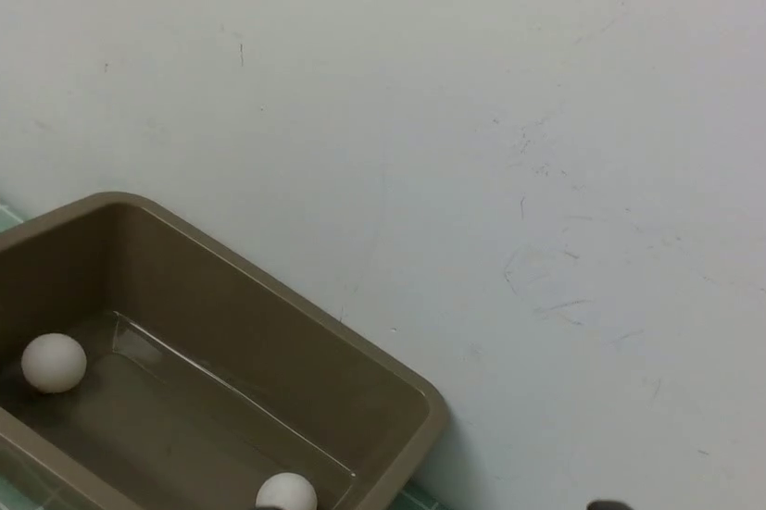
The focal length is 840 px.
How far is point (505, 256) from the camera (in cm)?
53.3
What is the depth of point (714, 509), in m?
0.547
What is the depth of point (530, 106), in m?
0.482
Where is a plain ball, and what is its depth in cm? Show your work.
Pixel: (54, 354)
Endpoints: (54, 333), (54, 392)
Size in pixels = 392 - 333 = 59 px
True size ~ 4.2 cm
Depth = focal length * true size / size in pixels = 840 * 4.2 / 59 = 59.8 cm
